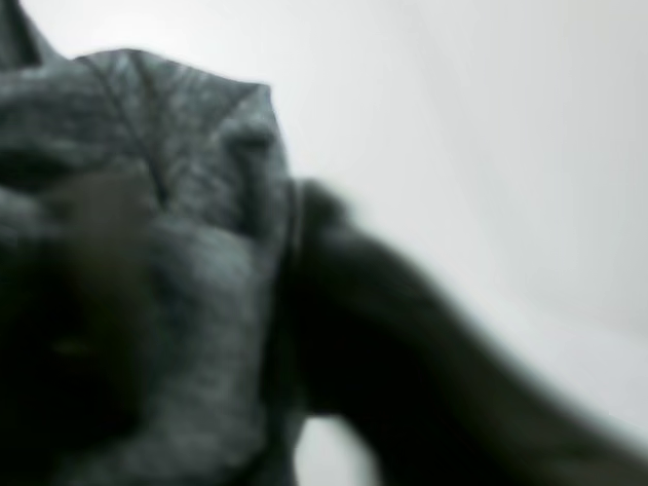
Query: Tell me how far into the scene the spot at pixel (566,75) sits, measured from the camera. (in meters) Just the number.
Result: 0.267
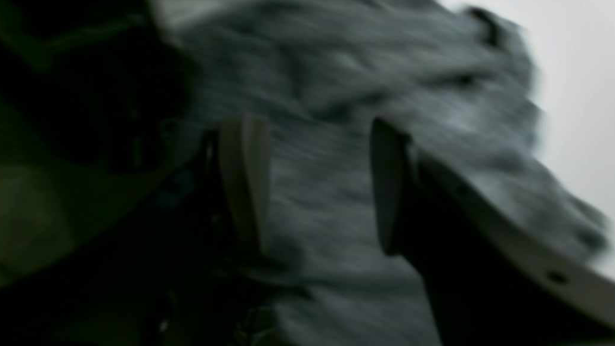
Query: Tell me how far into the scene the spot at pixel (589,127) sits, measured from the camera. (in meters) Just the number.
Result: 0.212
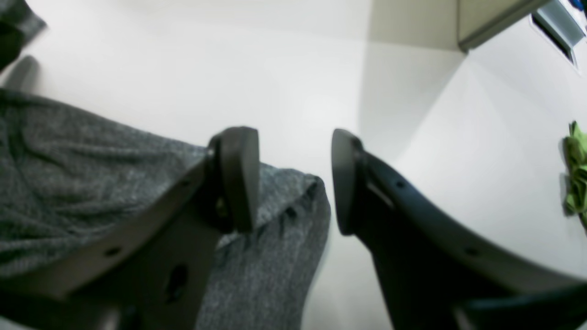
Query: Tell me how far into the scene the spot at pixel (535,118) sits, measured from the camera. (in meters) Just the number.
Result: 0.425
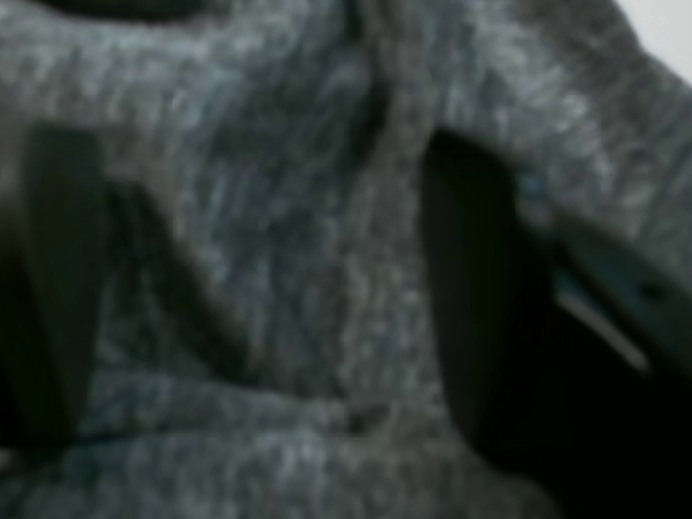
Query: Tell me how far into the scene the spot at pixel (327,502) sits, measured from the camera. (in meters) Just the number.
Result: 0.088
